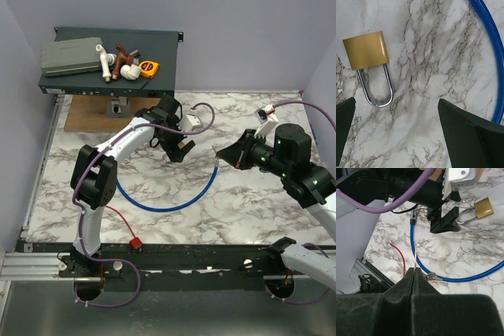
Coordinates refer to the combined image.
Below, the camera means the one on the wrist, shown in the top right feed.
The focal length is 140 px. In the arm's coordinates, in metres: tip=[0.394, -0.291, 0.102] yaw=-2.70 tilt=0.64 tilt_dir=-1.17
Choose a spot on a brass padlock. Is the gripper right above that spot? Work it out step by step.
Brass padlock: pixel (366, 50)
Spot straight below the gripper: (397, 84)
Error right in the image ≈ -0.041 m
Error up in the image ≈ 0.055 m
Image right, in the arm's axes = (cos(yaw), sin(yaw)) = (cos(-2.70), sin(-2.70)) = (-0.904, -0.427)
Image up, in the arm's axes = (-sin(yaw), cos(yaw)) = (0.427, -0.904)
Move = error right × image right + error up × image up = -0.041 × (-0.904, -0.427) + 0.055 × (0.427, -0.904) = (0.061, -0.032) m
Target = tip + move = (0.394, -0.291) + (0.061, -0.032) = (0.455, -0.323) m
Distance to move = √(0.061² + (-0.032)²) = 0.069 m
Lined up (within 0.02 m)? 0.069 ≥ 0.02, so no
